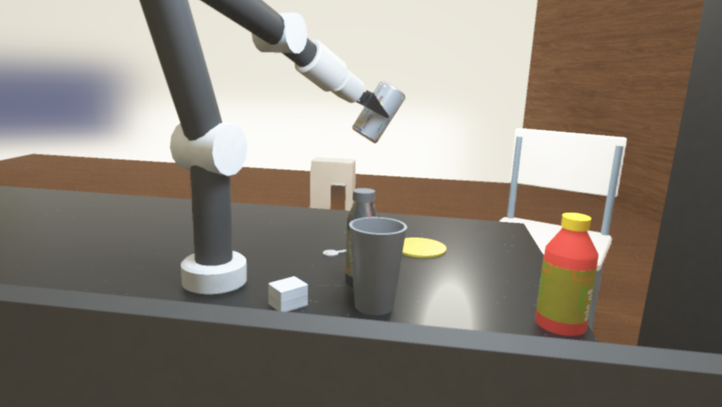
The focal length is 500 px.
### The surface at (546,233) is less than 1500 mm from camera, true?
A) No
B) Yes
A

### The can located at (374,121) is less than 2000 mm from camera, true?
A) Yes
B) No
A

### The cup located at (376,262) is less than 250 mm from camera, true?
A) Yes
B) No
B

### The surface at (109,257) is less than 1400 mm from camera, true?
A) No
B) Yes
B

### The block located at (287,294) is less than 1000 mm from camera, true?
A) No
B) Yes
B

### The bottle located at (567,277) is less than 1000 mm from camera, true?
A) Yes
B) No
A

